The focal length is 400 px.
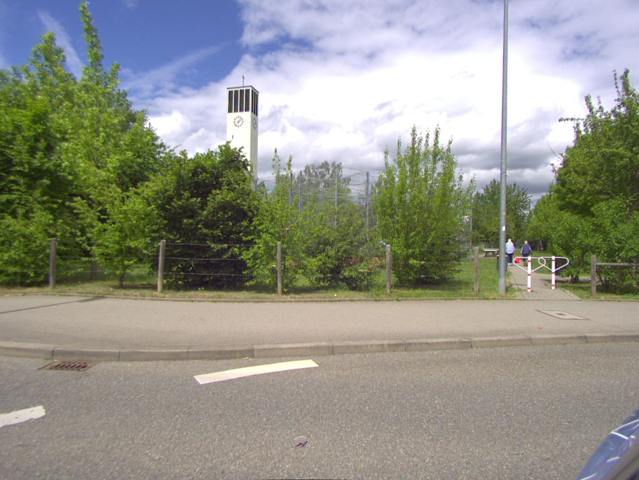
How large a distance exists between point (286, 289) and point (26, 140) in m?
6.98

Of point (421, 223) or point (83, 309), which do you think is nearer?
point (83, 309)

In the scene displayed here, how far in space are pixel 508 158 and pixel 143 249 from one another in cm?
862

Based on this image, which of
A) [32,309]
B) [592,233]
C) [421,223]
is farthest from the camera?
[592,233]

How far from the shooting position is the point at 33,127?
9154 mm

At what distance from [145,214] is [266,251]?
9.73 ft

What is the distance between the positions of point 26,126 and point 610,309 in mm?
13042

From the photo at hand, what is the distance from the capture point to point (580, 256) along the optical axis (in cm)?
1341

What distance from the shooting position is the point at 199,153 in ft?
30.6

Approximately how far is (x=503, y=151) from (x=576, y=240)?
14.6 ft

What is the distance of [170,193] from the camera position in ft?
26.9

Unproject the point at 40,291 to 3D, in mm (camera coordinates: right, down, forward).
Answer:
(-5718, 1015, 7926)

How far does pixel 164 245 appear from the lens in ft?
29.8

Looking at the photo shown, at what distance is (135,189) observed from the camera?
818 centimetres

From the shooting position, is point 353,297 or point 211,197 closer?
point 353,297

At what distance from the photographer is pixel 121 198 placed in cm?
863

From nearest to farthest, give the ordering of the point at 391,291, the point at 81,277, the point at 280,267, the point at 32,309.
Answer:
the point at 32,309, the point at 280,267, the point at 391,291, the point at 81,277

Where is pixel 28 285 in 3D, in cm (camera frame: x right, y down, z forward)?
(-676, 100, 899)

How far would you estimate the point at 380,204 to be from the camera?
32.2 ft

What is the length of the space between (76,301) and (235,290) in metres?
3.15

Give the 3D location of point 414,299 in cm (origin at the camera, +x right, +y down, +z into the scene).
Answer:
(200, 120, 841)

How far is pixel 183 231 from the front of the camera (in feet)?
28.5
